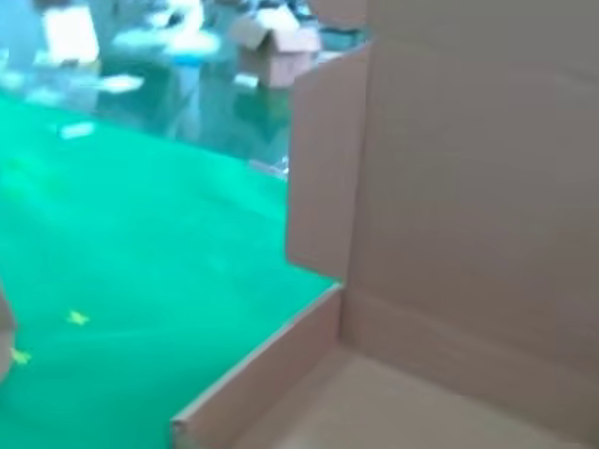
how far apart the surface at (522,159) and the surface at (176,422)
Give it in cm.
Roughly 23.1 centimetres in a straight line.
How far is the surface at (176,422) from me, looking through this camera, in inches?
The camera is 11.5 inches from the surface at (176,422).
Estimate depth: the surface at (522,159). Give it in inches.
Its depth is about 12.4 inches.
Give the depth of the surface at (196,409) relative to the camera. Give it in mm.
Close to 301 millimetres.
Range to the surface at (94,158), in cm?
The camera is 76.1 centimetres from the surface at (94,158).
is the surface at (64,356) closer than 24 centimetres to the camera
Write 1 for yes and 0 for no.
0
